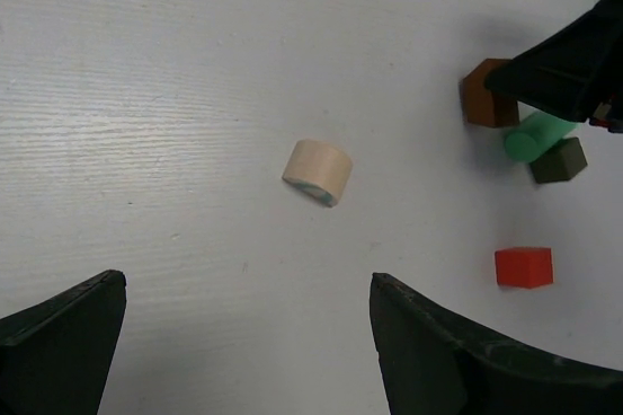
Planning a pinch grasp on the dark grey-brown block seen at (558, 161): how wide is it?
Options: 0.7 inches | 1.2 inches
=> 1.2 inches
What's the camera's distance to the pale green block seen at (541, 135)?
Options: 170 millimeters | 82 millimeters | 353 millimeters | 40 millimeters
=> 353 millimeters
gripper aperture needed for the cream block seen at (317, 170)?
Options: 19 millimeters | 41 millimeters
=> 41 millimeters
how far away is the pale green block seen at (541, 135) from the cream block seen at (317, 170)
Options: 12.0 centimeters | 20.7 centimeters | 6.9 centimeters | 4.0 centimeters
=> 20.7 centimeters
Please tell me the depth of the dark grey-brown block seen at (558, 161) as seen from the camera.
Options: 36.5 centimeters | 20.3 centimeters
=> 36.5 centimeters
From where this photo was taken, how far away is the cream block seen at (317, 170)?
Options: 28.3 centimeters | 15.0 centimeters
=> 28.3 centimeters
